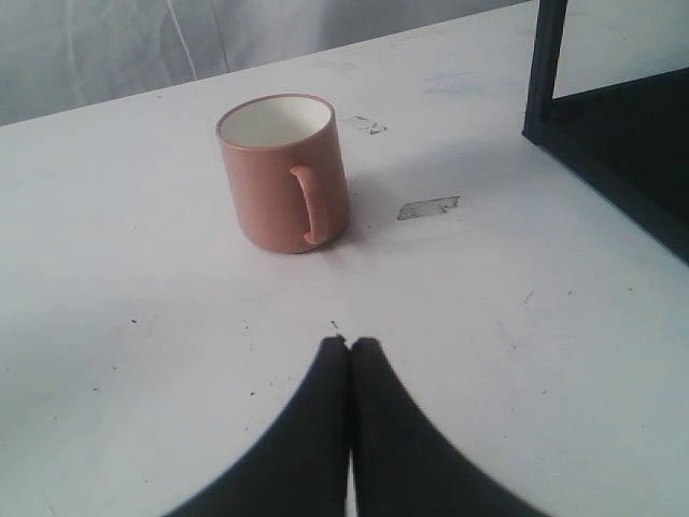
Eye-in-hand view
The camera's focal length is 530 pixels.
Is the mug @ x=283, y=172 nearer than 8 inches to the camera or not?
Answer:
no
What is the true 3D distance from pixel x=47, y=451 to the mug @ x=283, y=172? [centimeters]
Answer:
Somewhere around 19.6 centimeters.
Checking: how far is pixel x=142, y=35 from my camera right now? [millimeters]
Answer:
Its depth is about 720 millimeters.
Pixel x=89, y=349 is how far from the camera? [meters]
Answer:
It's 0.325 meters away.
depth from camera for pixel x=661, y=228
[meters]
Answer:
Somewhere near 0.351 meters.
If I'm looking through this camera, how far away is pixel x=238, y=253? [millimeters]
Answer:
It's about 388 millimeters away.
